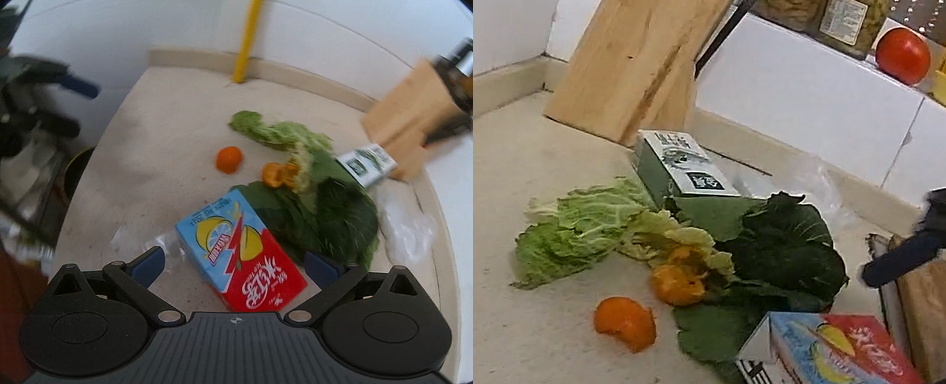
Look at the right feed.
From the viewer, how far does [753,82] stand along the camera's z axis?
639 millimetres

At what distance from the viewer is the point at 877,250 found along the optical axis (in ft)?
1.852

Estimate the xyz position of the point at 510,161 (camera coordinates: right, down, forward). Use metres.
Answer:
(-0.171, -0.030, 0.454)

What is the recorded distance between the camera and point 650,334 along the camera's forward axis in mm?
303

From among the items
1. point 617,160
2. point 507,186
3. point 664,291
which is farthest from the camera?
point 617,160

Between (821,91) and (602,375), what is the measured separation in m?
0.459

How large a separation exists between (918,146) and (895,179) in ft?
0.169

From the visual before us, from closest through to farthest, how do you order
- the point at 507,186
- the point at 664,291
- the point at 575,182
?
the point at 664,291 < the point at 507,186 < the point at 575,182

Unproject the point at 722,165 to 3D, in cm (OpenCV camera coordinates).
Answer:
(1.6, -3.1, 62.8)

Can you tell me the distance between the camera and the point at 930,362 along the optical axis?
37.2 cm

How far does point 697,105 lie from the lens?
0.659 metres

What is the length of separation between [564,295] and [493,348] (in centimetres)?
6.8

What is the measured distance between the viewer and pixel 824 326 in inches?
11.87

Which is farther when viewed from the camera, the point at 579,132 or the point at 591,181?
the point at 579,132

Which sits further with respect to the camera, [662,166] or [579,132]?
[579,132]

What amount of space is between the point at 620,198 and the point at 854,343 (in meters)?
0.188

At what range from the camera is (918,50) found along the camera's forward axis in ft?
2.008

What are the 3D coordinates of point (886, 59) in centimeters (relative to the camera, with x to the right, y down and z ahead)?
(21.7, -16.5, 62.7)

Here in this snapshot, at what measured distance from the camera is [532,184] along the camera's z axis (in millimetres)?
433

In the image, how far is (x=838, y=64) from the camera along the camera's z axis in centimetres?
61.6

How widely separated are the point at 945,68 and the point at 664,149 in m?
0.379

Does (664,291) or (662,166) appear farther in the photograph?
(662,166)

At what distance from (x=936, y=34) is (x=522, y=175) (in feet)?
1.931
